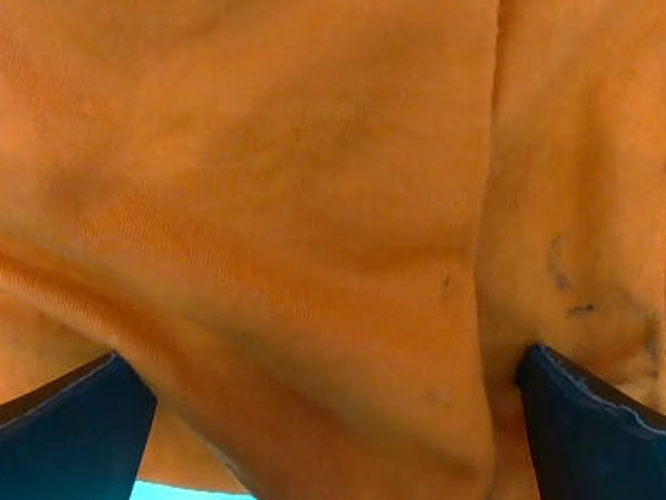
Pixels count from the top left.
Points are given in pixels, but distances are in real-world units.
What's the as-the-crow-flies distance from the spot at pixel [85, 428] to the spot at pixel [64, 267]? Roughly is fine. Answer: ~3 centimetres.
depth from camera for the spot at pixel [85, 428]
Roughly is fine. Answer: ~11 centimetres.
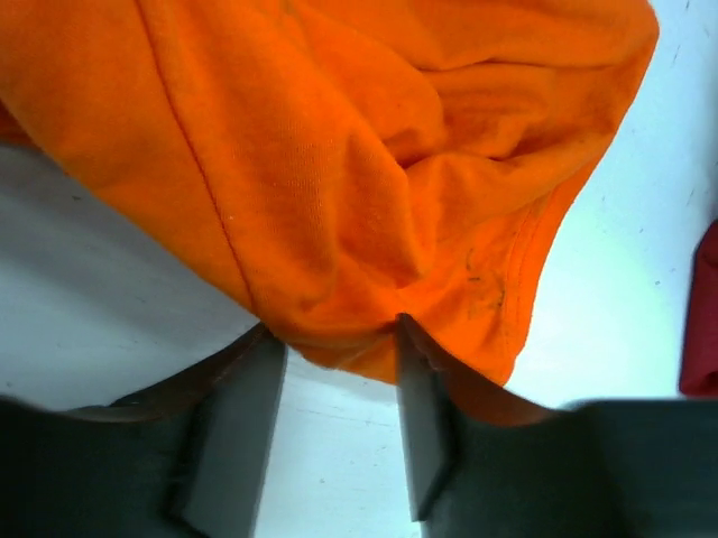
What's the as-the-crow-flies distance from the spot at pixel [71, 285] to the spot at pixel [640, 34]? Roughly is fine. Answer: ~26 centimetres.
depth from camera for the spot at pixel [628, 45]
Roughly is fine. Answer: ~21 centimetres.
